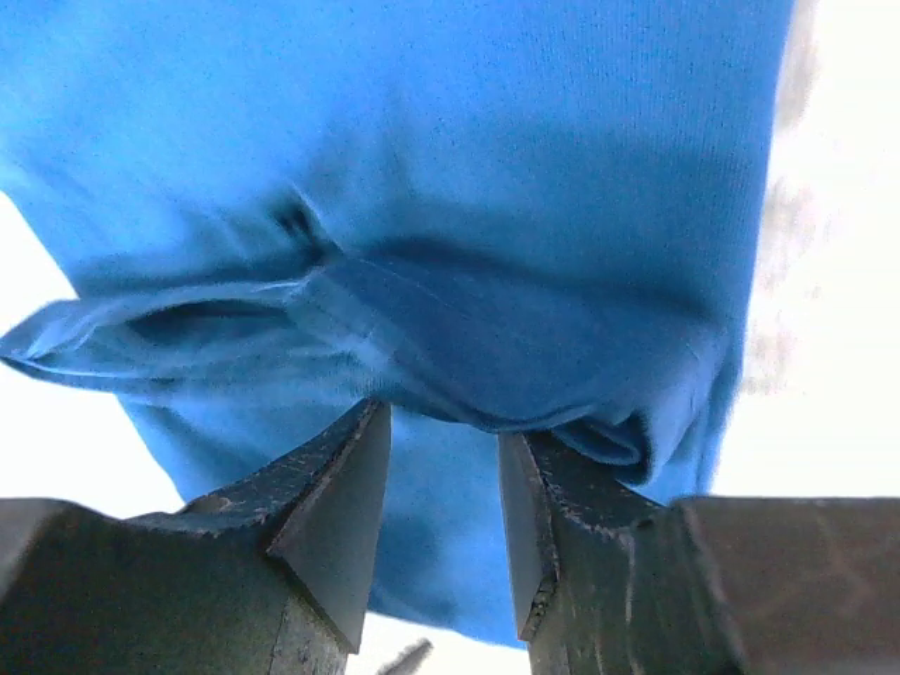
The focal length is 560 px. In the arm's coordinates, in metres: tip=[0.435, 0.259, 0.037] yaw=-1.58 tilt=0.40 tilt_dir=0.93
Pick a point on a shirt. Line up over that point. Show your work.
Shirt: pixel (492, 169)
Going straight down, the gripper lands at: (441, 403)
Offset right in the picture ~ 0.007 m
Offset up in the picture ~ 0.059 m
Picture right, in the arm's axes = (cos(yaw), sin(yaw)) = (cos(-1.58), sin(-1.58)) = (-0.009, -1.000)
Picture up, in the arm's axes = (-sin(yaw), cos(yaw)) = (1.000, -0.009)
Move = offset right * picture right + offset up * picture up = 0.007 * (-0.009, -1.000) + 0.059 * (1.000, -0.009) = (0.059, -0.008) m
Goal = tip + move = (0.435, 0.259) + (0.059, -0.008) = (0.494, 0.251) m
Distance to move = sqrt(0.059**2 + (-0.008)**2) = 0.060 m
Lined up already (within 0.02 m)? 0.060 >= 0.02, so no
